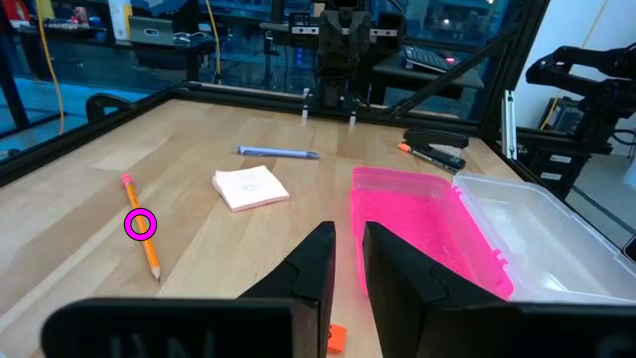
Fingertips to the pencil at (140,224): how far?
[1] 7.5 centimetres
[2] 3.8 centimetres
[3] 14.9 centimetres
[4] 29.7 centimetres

4

